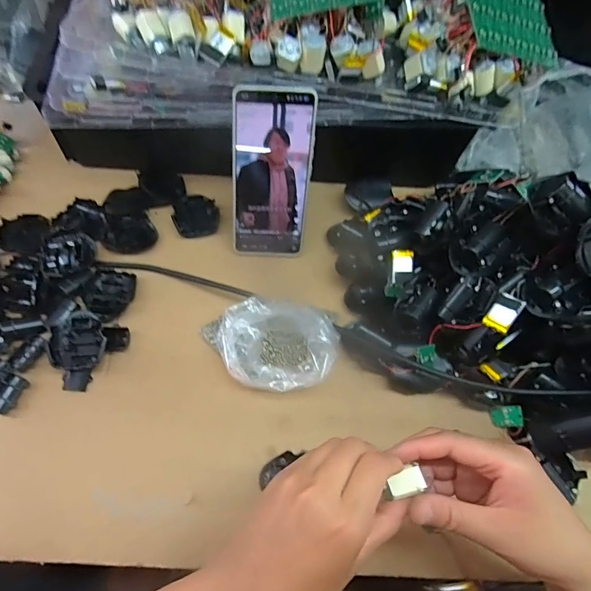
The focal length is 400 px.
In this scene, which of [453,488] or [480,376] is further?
[480,376]

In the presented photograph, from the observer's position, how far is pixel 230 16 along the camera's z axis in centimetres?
39.1

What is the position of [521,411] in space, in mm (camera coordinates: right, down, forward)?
(211, 112, 392)

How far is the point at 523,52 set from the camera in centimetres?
41.1

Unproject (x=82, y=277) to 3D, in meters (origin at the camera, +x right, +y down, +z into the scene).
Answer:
(-0.233, -0.017, 0.424)

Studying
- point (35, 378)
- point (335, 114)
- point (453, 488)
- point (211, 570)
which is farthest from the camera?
point (335, 114)

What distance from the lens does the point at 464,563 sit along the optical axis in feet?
1.08

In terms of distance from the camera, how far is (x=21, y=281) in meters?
0.42

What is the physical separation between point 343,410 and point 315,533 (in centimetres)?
19.4

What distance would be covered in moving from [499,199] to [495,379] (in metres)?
0.17

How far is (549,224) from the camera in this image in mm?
359

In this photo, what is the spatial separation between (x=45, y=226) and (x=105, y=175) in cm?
9.7

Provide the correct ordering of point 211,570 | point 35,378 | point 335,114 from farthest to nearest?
point 335,114 → point 35,378 → point 211,570

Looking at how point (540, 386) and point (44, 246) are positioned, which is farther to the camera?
point (44, 246)

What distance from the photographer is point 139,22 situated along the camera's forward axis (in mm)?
373

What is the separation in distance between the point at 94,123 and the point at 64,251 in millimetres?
138

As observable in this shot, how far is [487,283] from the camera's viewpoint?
0.39m

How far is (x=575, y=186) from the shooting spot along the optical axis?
1.170ft

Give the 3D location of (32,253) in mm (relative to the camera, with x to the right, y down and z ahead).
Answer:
(-297, -45, 435)

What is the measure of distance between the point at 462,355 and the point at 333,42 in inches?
11.90

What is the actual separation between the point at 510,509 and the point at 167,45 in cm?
45.2

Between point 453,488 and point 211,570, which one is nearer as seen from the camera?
point 211,570

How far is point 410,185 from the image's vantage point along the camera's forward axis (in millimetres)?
565
